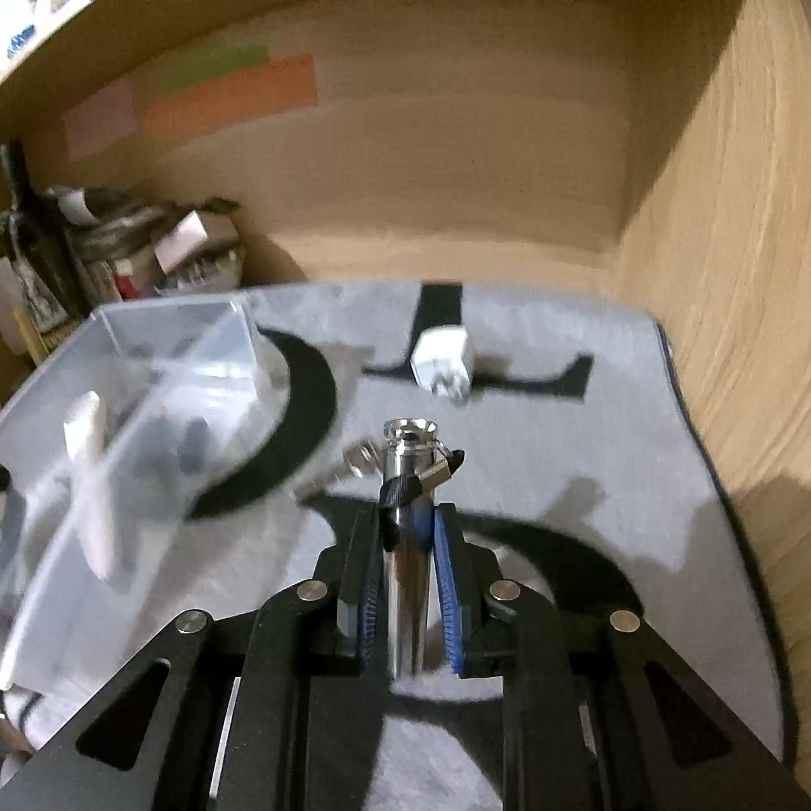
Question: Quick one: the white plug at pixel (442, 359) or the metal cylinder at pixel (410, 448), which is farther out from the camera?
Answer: the white plug

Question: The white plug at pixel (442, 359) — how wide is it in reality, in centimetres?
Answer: 4.2 cm

